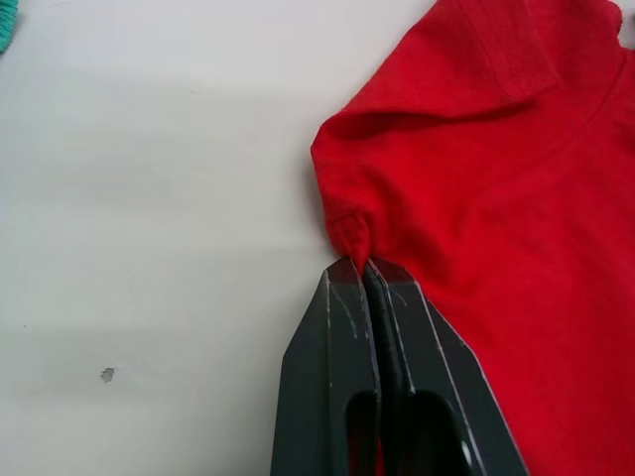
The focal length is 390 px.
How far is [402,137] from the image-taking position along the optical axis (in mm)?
111

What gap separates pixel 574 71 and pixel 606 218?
0.051m

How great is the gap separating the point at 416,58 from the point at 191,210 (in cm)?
8.1

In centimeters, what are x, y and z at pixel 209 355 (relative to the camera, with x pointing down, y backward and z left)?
(2.8, -9.2, 2.5)

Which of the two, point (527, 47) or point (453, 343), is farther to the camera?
point (527, 47)

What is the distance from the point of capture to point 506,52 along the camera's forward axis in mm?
121

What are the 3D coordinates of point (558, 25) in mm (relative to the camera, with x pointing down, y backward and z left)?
(-71, -129, -81)

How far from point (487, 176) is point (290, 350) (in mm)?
82

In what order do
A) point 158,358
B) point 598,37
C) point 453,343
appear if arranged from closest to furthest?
1. point 453,343
2. point 158,358
3. point 598,37

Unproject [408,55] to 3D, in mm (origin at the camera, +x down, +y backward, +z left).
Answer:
(-56, -119, -28)

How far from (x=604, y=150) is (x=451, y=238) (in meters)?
0.066

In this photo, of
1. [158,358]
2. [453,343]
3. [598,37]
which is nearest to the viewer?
[453,343]

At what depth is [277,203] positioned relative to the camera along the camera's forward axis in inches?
4.22

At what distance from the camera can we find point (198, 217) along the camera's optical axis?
103mm

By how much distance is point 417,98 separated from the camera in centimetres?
11.3

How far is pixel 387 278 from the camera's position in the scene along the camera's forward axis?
0.078m

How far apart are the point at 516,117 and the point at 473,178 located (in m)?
0.029

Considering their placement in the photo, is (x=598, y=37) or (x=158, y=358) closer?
(x=158, y=358)

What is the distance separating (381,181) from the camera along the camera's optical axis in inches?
3.94

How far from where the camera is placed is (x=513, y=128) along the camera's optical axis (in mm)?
120

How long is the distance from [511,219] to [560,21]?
75 millimetres

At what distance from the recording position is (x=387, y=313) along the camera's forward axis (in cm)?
7.0

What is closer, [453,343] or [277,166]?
[453,343]
